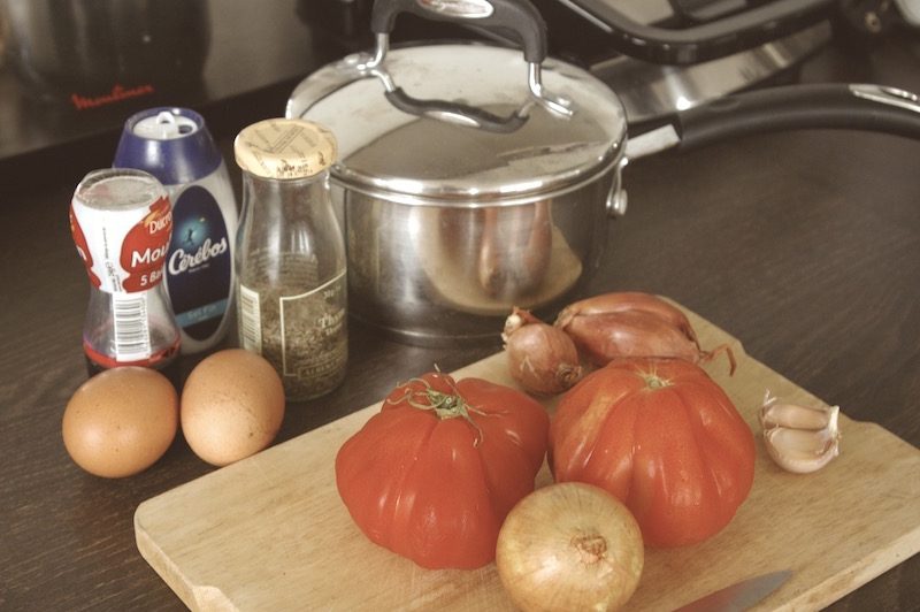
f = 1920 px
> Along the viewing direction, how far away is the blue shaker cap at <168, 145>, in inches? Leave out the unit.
32.8
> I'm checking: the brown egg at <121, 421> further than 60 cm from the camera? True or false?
True
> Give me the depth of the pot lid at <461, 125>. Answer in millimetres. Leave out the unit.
897
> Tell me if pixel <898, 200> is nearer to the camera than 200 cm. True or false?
True
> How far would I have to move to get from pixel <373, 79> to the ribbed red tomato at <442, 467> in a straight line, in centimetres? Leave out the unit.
24.3
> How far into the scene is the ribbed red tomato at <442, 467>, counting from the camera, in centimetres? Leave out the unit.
76.4
